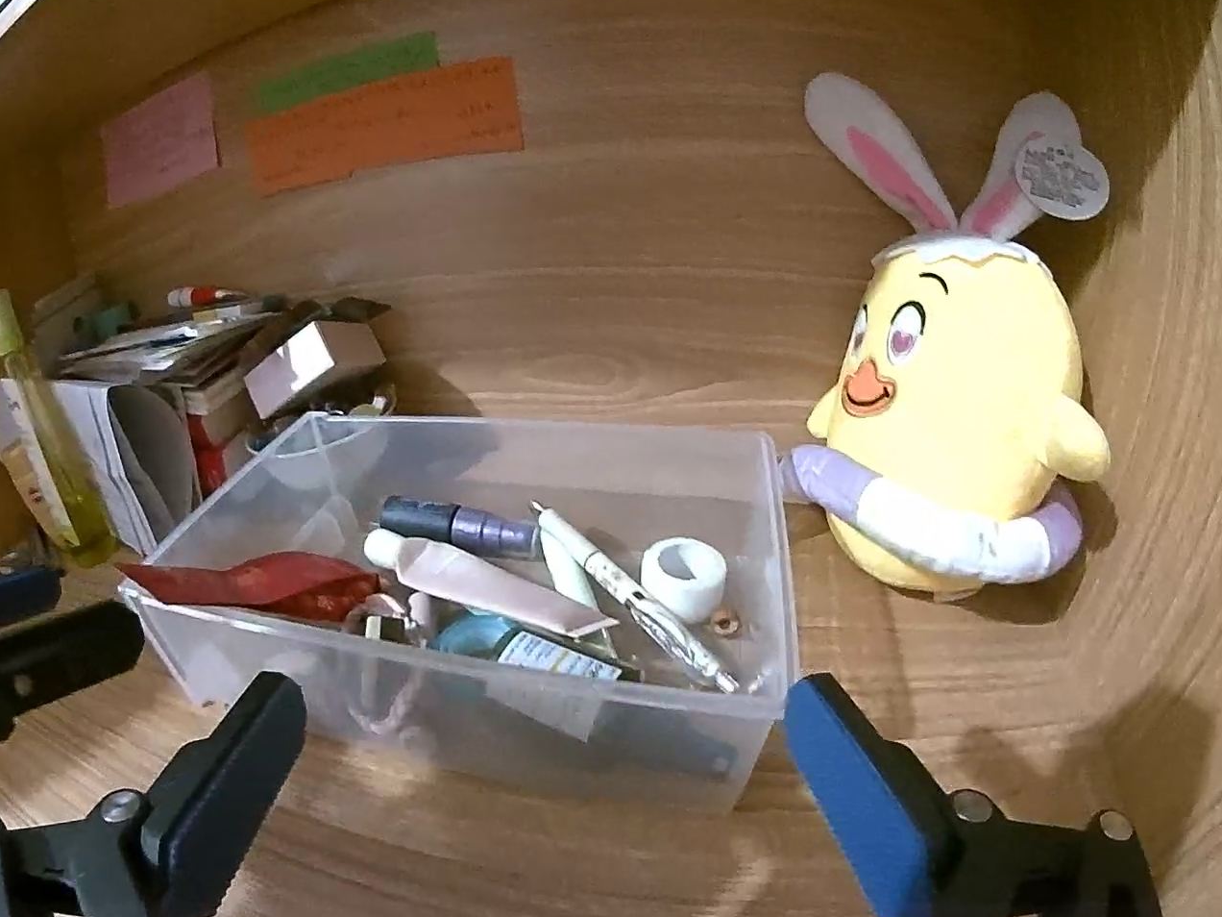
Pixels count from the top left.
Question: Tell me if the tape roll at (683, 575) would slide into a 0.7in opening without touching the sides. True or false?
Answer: false

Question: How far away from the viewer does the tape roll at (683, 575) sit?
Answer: about 11.0in

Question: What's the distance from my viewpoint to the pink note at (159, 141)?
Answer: about 13.4in

